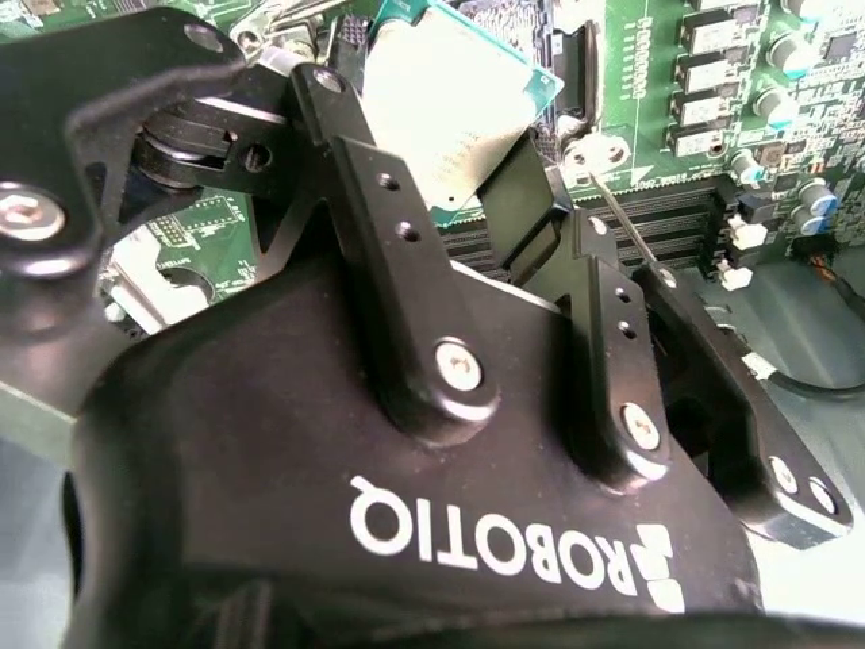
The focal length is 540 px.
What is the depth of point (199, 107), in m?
0.10
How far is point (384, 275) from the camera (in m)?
0.08
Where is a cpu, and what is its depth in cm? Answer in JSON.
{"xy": [453, 102], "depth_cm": 14.1}
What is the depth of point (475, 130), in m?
0.15
